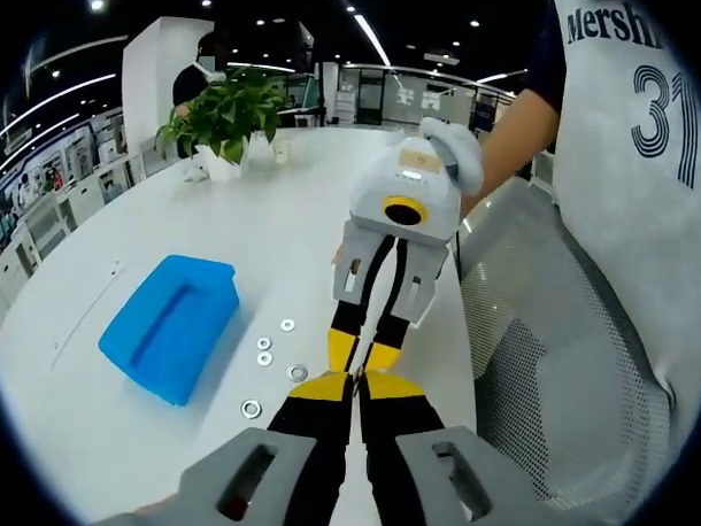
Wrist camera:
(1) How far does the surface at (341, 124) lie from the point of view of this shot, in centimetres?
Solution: 591.5
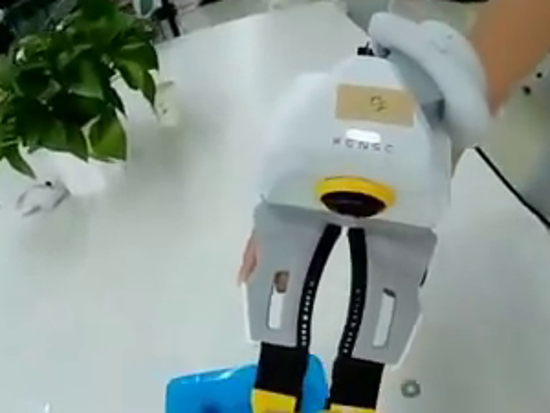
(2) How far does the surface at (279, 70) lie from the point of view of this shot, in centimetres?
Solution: 90.6
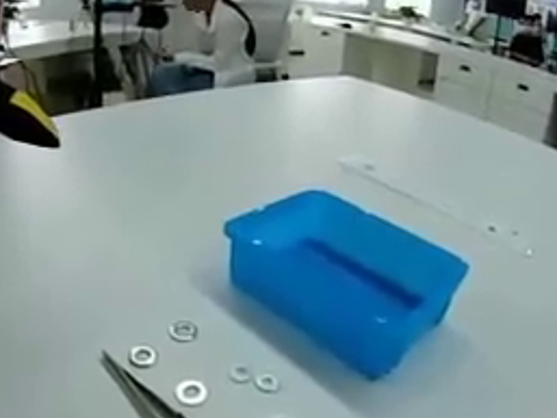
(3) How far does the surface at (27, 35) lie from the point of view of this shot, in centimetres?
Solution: 223.7
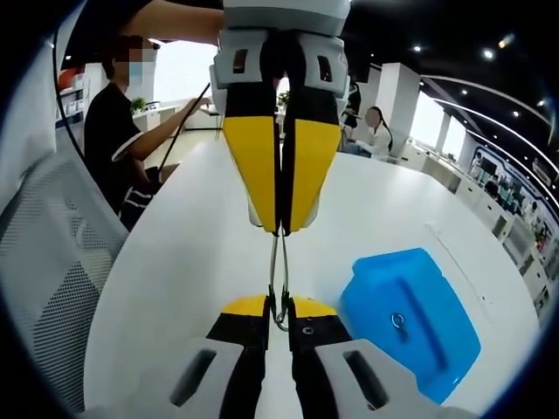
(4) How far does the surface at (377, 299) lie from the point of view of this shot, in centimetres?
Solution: 12.3
